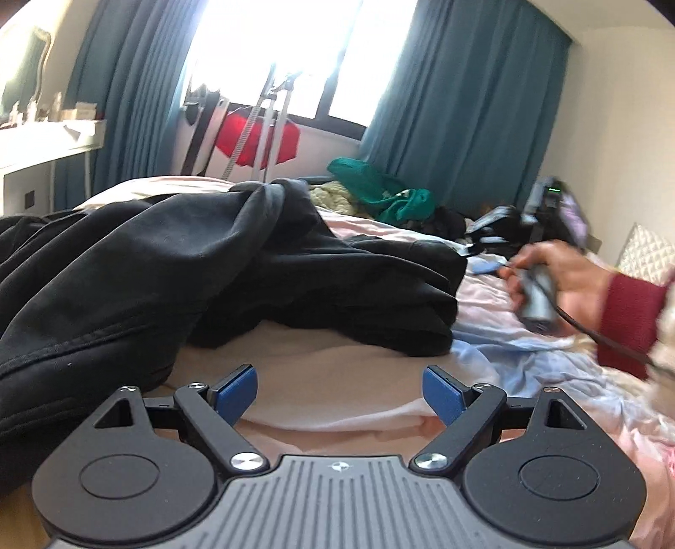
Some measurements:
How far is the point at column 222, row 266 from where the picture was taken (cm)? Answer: 18.3 centimetres
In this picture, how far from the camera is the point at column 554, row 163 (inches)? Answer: 65.4 inches
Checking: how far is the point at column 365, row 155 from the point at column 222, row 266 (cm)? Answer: 162.0 centimetres
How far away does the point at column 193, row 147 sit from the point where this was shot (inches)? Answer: 32.7 inches
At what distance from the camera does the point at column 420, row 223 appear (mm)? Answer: 1425 millimetres
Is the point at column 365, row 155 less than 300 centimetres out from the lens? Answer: yes
